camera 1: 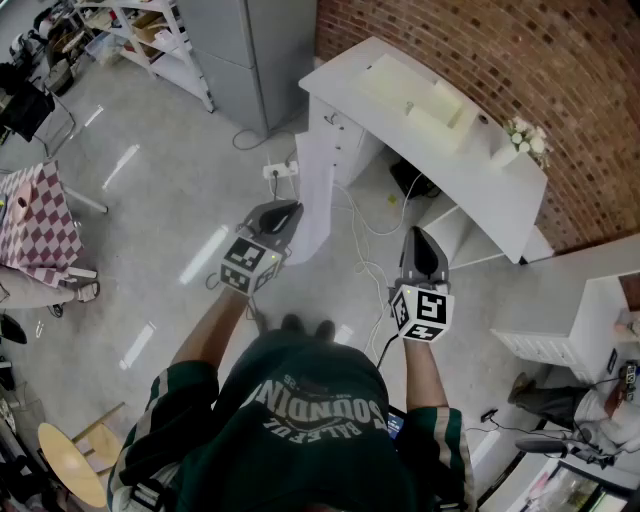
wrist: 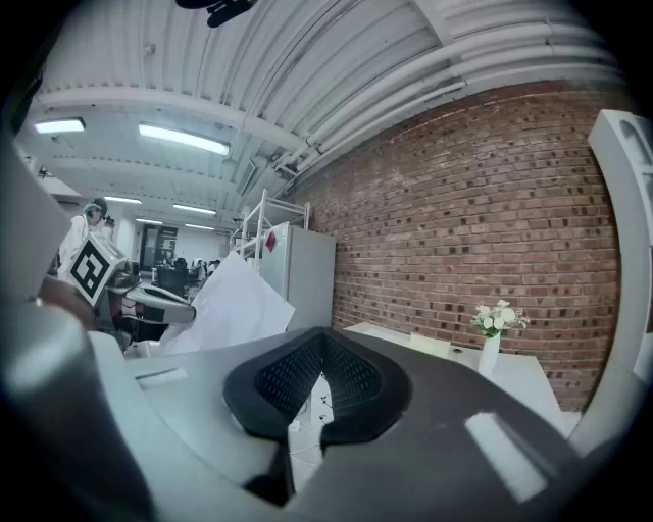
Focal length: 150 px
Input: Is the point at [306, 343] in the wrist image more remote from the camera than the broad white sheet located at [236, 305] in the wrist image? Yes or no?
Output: No.
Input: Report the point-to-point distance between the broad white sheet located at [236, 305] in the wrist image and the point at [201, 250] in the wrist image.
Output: Between the broad white sheet located at [236, 305] in the wrist image and the point at [201, 250] in the wrist image, the distance is 5.87 m.
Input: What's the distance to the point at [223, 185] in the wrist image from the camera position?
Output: The camera is separated from the point at [223, 185] in the wrist image by 2.98 m.
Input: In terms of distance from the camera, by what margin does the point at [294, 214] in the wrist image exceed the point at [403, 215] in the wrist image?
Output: The point at [294, 214] in the wrist image sits deeper in the scene than the point at [403, 215] in the wrist image, by 0.93 m.
